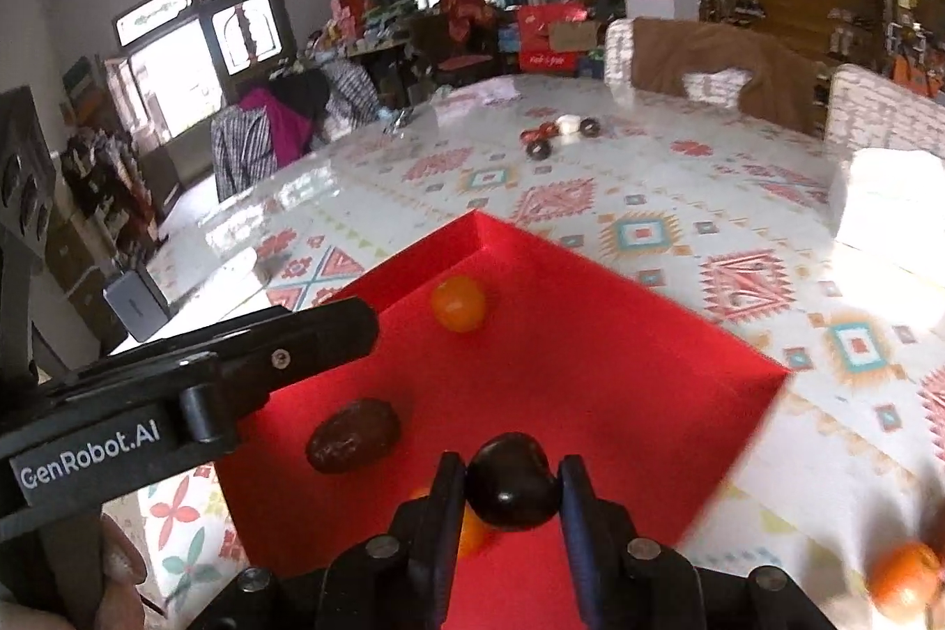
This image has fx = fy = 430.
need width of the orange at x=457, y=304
It's about 1.2 inches across.
